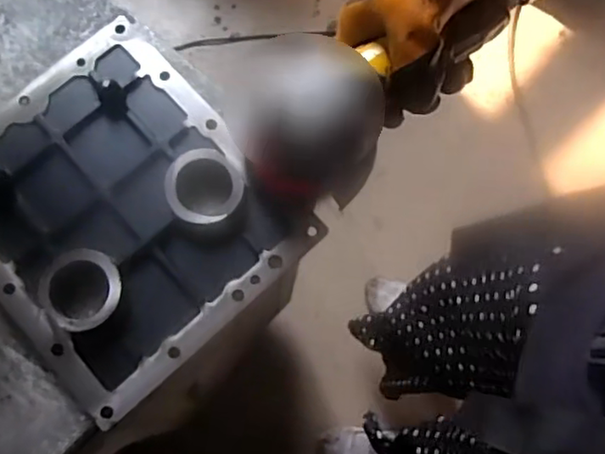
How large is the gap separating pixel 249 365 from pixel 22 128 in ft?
2.680

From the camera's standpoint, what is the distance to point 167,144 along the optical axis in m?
0.473

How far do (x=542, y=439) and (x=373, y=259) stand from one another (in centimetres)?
89.0

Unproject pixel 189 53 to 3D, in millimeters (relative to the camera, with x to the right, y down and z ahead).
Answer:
(-245, -377, 1330)

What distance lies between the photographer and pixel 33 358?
1.458 ft

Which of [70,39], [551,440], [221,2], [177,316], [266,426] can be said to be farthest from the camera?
[221,2]

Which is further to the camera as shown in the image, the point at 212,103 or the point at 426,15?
the point at 212,103

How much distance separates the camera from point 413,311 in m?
0.878

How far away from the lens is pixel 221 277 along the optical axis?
45.4 centimetres

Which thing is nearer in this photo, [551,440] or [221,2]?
[551,440]

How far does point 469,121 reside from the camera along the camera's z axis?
4.518 ft

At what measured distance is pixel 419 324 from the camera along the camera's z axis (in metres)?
0.861

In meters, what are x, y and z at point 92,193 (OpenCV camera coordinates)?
(-0.159, -0.025, 0.465)

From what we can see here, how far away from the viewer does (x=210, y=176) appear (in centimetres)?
49.8

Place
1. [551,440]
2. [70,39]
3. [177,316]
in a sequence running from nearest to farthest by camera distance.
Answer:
[551,440] → [177,316] → [70,39]

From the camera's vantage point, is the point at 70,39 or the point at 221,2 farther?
the point at 221,2

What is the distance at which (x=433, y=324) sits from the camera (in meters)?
0.830

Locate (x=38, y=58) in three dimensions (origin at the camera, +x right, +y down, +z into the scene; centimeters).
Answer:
(-21.6, -13.8, 49.8)

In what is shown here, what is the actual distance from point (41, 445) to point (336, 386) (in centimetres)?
81.2

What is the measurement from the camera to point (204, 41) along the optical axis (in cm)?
135.0

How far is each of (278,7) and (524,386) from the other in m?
1.199

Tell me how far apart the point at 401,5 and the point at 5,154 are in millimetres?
314

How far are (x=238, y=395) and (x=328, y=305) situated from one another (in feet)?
0.794
